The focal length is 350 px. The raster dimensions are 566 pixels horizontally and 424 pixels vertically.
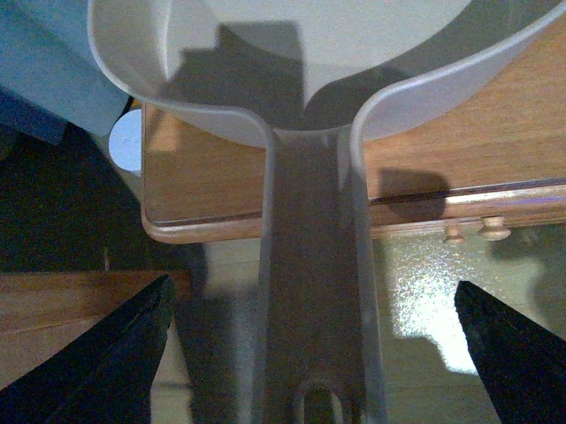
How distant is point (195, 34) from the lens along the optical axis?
0.668ft

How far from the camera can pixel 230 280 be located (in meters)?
0.70

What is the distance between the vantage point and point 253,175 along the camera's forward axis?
0.18 m

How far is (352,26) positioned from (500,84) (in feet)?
0.26

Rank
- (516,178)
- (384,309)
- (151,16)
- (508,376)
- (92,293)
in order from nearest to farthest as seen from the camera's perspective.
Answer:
(508,376) → (516,178) → (151,16) → (92,293) → (384,309)

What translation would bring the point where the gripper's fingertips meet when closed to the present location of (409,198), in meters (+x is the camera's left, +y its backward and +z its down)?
(-0.050, -0.061, -0.030)

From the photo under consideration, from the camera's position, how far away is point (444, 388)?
0.58 meters

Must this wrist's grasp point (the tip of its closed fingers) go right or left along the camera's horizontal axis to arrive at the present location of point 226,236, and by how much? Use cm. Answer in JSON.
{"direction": "left", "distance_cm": 3.8}

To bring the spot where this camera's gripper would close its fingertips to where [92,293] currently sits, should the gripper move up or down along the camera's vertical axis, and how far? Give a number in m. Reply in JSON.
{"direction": "down", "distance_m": 0.081}

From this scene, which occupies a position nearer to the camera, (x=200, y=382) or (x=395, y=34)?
(x=395, y=34)

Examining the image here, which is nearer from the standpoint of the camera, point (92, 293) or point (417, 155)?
point (417, 155)

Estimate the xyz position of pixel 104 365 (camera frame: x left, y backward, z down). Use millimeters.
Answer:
(35, -70, 29)

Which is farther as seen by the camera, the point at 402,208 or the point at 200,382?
the point at 200,382

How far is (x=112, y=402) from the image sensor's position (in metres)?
0.07

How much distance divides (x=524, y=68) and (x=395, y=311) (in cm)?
52.5

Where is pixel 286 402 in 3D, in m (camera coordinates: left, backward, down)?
(-0.001, -0.089, 0.047)

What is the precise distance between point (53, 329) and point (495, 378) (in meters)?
0.47

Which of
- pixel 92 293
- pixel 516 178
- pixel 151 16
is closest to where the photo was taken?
pixel 516 178

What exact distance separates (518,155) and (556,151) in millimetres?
15

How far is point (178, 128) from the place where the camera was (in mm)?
196

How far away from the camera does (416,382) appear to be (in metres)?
0.60

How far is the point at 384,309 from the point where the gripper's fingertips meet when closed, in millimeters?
570

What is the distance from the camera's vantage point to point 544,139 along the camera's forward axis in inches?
6.04

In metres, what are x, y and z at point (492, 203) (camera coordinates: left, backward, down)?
(-0.095, -0.159, -0.006)

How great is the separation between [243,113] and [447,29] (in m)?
0.12

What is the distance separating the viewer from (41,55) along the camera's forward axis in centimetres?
55.0

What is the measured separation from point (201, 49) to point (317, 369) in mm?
182
